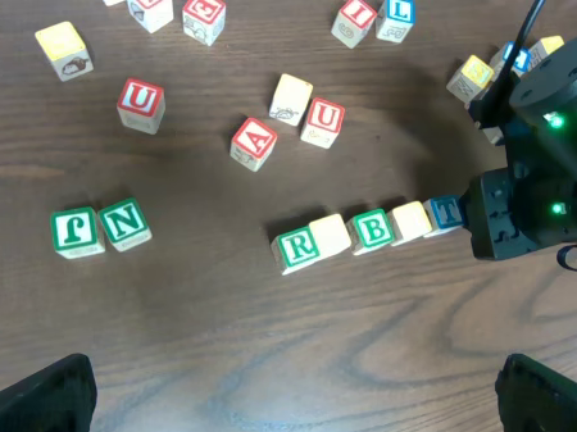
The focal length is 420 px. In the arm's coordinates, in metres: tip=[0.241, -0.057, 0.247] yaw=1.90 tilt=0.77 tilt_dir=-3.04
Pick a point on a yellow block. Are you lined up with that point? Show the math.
Yellow block: at (60, 40)
Where the gripper would land, going straight down: (221, 361)
Error right in the picture: about -0.148 m
Error up in the picture: about 0.253 m
Picture right, in the arm's axes = (cos(yaw), sin(yaw)) = (cos(1.90), sin(1.90)) = (-0.323, 0.946)
Picture up, in the arm's axes = (-sin(yaw), cos(yaw)) = (-0.946, -0.323)
Move = error right * picture right + error up * picture up = -0.148 * (-0.323, 0.946) + 0.253 * (-0.946, -0.323) = (-0.192, -0.222) m
Goal = tip + move = (0.241, -0.057) + (-0.192, -0.222) = (0.049, -0.279) m
Distance to move = sqrt((-0.192)^2 + (-0.222)^2) = 0.294 m
Lined up (within 0.02 m)? 0.294 >= 0.02, so no
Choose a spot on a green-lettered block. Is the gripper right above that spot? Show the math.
Green-lettered block: at (123, 222)
Where the gripper would land, going straight down: (221, 361)
Error right in the picture: about -0.082 m
Error up in the picture: about 0.101 m
Picture right, in the arm's axes = (cos(yaw), sin(yaw)) = (cos(1.90), sin(1.90)) = (-0.323, 0.946)
Picture up, in the arm's axes = (-sin(yaw), cos(yaw)) = (-0.946, -0.323)
Move = error right * picture right + error up * picture up = -0.082 * (-0.323, 0.946) + 0.101 * (-0.946, -0.323) = (-0.069, -0.110) m
Goal = tip + move = (0.241, -0.057) + (-0.069, -0.110) = (0.172, -0.167) m
Distance to move = sqrt((-0.069)^2 + (-0.110)^2) = 0.130 m
Lined up (within 0.02 m)? 0.130 >= 0.02, so no
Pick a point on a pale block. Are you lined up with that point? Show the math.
Pale block: at (325, 114)
Where the gripper would land, going straight down: (221, 361)
Error right in the picture: about 0.078 m
Error up in the picture: about 0.214 m
Picture right, in the arm's axes = (cos(yaw), sin(yaw)) = (cos(1.90), sin(1.90)) = (-0.323, 0.946)
Picture up, in the arm's axes = (-sin(yaw), cos(yaw)) = (-0.946, -0.323)
Move = error right * picture right + error up * picture up = 0.078 * (-0.323, 0.946) + 0.214 * (-0.946, -0.323) = (-0.228, 0.005) m
Goal = tip + move = (0.241, -0.057) + (-0.228, 0.005) = (0.013, -0.052) m
Distance to move = sqrt((-0.228)^2 + 0.005^2) = 0.228 m
Lined up (within 0.02 m)? 0.228 >= 0.02, so no
